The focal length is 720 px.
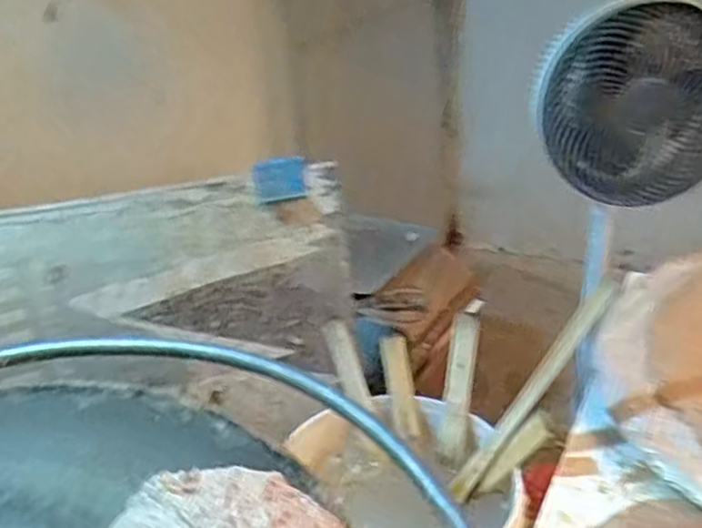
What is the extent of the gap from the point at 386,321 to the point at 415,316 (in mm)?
52

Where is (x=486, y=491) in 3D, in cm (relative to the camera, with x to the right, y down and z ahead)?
(15.9, 26.5, 84.0)

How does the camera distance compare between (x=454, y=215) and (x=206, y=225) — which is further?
(x=454, y=215)

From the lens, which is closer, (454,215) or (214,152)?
(214,152)

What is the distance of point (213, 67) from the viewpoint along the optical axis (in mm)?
1410

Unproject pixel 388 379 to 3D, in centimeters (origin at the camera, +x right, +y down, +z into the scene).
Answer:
(4.9, 14.9, 93.5)

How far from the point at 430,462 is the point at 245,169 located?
828 mm

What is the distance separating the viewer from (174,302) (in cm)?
98.1

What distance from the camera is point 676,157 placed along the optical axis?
1042 millimetres

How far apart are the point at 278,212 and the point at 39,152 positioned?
0.410 meters

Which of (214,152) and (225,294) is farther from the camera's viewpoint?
(214,152)

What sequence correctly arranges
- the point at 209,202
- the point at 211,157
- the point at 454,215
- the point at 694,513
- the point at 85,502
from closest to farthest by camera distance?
the point at 85,502 < the point at 694,513 < the point at 209,202 < the point at 211,157 < the point at 454,215

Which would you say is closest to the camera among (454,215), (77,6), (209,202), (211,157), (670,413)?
(670,413)

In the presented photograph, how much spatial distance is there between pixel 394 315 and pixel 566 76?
0.497 m

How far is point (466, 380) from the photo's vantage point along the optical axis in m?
0.895

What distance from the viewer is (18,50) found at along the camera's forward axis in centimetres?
107.1

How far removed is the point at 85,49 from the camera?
1165 mm

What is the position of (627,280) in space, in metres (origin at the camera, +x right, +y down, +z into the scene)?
(0.438, 0.027, 1.139)

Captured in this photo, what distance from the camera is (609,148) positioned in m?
1.040

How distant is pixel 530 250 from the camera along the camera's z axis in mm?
2765

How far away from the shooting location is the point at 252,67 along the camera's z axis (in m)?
1.535

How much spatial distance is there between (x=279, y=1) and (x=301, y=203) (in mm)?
783

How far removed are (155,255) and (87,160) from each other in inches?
12.87
